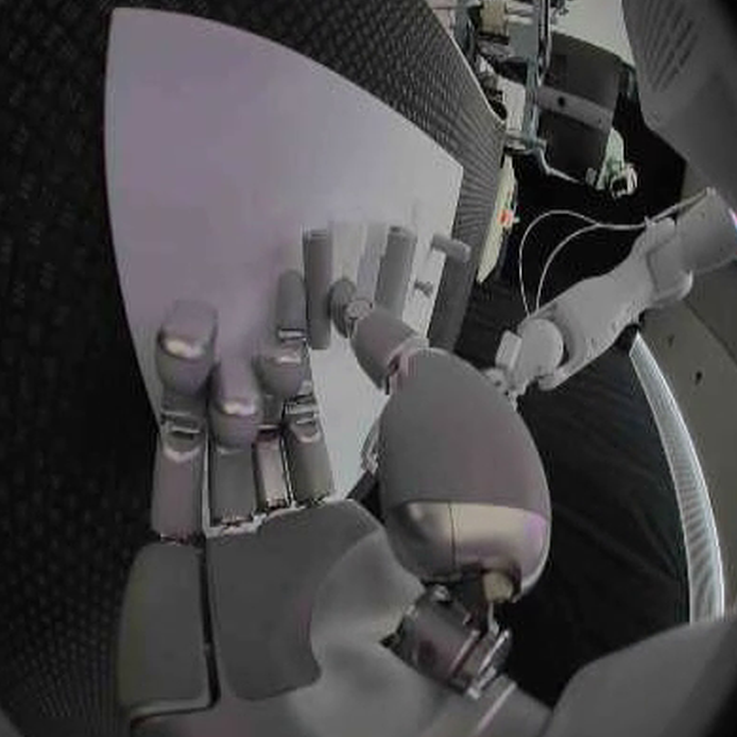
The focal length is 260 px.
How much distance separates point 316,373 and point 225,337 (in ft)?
0.28

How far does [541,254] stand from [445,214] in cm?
218.3

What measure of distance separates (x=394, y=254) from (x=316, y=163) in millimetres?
74

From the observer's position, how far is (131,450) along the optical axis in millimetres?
84

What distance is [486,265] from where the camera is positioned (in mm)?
1275

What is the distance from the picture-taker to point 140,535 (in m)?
0.10

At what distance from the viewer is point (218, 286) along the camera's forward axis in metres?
0.10

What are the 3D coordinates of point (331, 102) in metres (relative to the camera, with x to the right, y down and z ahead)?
(-0.016, -0.113, 0.104)

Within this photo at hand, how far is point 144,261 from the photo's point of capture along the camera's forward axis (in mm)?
64

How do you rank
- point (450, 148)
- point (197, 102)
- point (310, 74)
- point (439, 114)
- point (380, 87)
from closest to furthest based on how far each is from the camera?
point (197, 102)
point (310, 74)
point (380, 87)
point (439, 114)
point (450, 148)

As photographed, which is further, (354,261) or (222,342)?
(354,261)

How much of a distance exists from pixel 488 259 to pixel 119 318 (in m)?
1.48

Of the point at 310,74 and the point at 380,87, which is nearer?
the point at 310,74

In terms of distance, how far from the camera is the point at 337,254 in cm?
13.8

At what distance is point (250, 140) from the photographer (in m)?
0.08

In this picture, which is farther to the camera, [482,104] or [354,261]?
[482,104]

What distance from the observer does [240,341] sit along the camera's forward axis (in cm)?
11.7

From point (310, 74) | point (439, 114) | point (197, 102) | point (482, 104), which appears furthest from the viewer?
point (482, 104)

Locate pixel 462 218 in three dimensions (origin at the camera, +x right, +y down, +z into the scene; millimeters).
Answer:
(162, -199, 383)

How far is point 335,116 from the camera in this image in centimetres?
10.9

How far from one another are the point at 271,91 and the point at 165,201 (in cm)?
5.9

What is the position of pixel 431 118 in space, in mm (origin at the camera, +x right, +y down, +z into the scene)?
(69, -197, 200)

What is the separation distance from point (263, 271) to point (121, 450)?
3.99 inches
